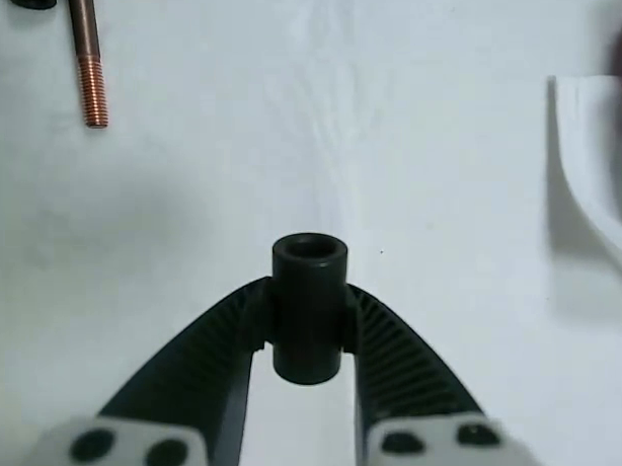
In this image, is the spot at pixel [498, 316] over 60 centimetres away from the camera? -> no
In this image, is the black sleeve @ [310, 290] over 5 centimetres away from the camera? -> yes
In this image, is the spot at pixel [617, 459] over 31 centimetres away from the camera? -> no
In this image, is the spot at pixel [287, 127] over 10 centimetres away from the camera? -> yes
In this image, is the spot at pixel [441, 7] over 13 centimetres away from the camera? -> yes
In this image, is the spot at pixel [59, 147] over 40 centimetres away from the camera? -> no
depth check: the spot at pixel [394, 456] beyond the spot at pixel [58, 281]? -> no
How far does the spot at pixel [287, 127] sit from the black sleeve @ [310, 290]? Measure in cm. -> 11.4
